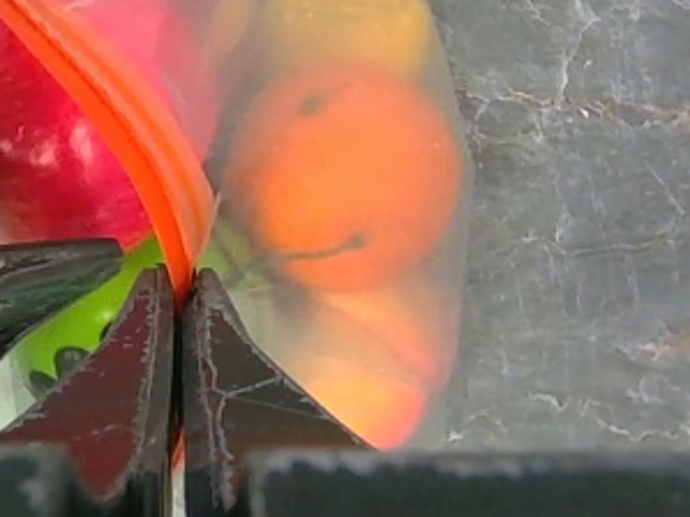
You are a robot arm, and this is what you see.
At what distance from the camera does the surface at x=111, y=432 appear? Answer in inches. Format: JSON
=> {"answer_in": 3.2}
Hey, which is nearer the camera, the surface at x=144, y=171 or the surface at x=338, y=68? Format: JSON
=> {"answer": "surface at x=144, y=171"}
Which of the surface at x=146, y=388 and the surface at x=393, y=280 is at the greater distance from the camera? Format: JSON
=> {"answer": "surface at x=393, y=280"}
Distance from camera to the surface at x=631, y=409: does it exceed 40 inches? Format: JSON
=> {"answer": false}
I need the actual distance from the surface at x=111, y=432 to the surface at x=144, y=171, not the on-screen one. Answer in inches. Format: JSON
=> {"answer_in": 2.6}
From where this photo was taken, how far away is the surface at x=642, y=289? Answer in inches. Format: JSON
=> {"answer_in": 16.3}
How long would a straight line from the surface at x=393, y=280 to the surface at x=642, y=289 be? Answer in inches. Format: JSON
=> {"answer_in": 4.3}
